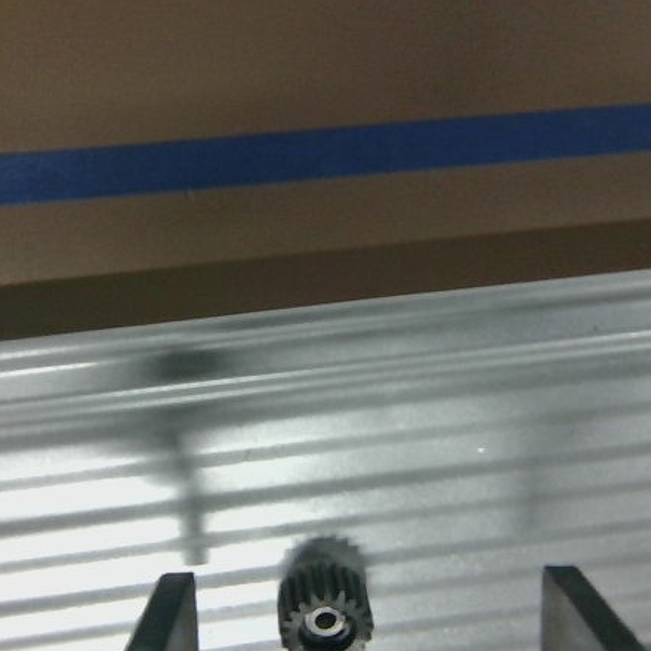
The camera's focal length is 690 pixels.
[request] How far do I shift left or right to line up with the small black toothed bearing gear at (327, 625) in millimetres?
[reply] left by 9 millimetres
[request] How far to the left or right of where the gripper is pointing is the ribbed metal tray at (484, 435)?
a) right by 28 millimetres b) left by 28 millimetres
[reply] a)
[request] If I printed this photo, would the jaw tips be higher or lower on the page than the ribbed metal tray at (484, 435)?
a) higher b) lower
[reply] b)
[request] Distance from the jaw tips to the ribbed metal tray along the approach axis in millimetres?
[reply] 6 millimetres
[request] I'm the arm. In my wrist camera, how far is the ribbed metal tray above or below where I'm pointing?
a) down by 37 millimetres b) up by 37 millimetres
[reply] b)
